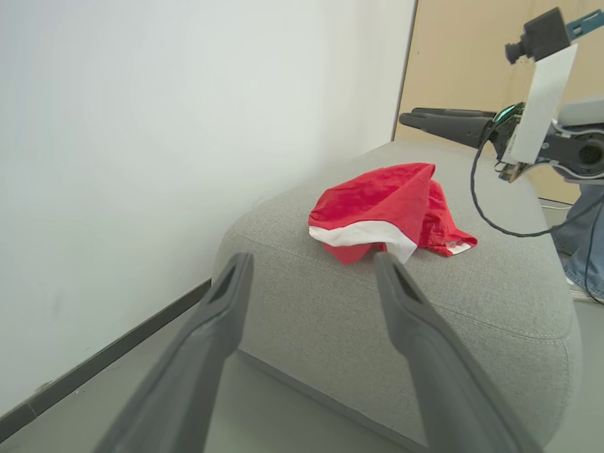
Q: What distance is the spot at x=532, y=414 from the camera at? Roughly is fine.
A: 329 mm.
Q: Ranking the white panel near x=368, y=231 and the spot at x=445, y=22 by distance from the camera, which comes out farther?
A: The spot at x=445, y=22.
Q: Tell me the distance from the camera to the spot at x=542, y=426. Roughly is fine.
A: 326 mm.
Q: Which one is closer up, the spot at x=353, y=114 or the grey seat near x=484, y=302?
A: The grey seat near x=484, y=302.
